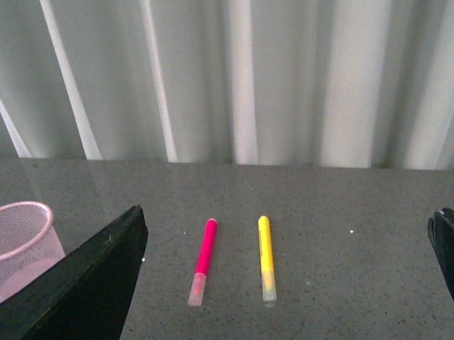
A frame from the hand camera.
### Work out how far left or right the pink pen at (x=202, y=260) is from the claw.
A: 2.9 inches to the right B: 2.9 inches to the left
B

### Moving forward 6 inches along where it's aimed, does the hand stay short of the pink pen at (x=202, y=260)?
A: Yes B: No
A

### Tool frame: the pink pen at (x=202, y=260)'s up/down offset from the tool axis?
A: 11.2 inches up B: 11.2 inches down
B

